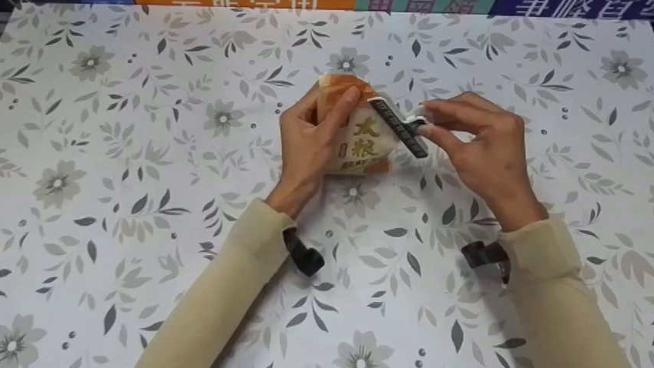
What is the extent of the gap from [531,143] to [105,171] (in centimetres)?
61.4

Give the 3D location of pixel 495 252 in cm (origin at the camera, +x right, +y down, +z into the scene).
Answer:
(17.6, 7.4, 46.4)

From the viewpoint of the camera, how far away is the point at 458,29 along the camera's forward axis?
72.6cm

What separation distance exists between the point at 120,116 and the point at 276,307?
37.4 cm

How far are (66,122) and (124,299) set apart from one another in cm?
30.0

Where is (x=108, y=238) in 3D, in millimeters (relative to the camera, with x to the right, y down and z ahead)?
(-292, 72, 502)

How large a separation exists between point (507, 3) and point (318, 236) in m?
0.506

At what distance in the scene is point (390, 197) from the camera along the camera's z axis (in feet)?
1.884

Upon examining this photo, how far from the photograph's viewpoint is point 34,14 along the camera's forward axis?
26.06 inches

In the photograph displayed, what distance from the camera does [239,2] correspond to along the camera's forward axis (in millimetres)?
698

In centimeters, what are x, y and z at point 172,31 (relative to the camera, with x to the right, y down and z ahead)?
(-26.4, -26.0, 67.0)

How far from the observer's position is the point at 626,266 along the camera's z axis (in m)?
0.570

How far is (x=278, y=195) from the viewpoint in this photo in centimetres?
45.0

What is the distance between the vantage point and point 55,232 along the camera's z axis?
0.495 m

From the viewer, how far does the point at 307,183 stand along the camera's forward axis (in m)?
0.459

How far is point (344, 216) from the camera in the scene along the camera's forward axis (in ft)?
1.816
